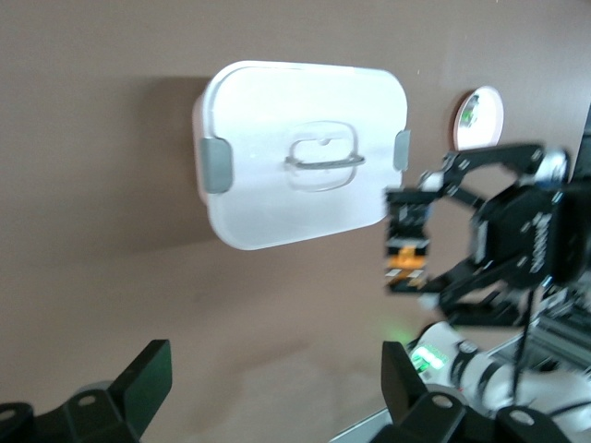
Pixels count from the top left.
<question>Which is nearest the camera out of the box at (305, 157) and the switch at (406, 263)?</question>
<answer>the switch</answer>
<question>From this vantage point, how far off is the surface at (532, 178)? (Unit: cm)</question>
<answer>28.7 centimetres</answer>
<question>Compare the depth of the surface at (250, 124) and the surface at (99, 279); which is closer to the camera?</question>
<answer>the surface at (250, 124)</answer>
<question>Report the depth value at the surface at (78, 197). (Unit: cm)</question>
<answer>49.2 centimetres</answer>
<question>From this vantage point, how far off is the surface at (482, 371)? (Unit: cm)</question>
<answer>85.2 centimetres</answer>
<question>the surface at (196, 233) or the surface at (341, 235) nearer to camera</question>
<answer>the surface at (196, 233)</answer>
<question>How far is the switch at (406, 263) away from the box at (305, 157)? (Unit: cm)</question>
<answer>22.7 centimetres</answer>
